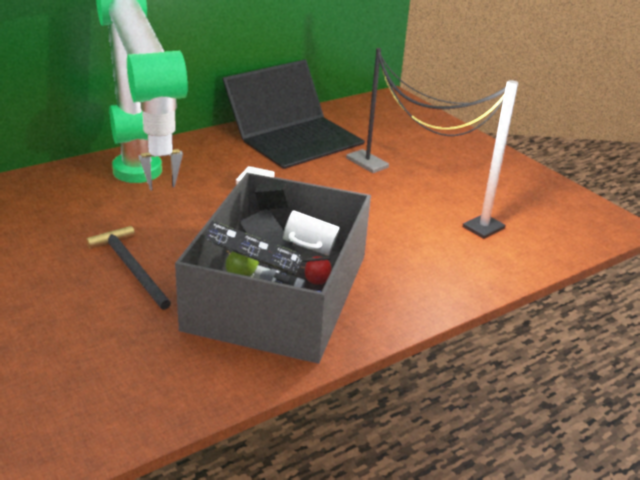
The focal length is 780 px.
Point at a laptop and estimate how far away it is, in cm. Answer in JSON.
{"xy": [285, 115], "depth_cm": 242.8}
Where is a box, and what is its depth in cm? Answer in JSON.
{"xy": [253, 247], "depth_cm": 152.2}
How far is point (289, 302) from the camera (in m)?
1.48
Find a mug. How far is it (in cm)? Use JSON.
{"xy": [310, 233], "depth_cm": 168.6}
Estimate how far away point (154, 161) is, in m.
2.14
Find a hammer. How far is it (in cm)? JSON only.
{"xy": [130, 261], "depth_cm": 175.6}
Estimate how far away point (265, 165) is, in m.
2.23
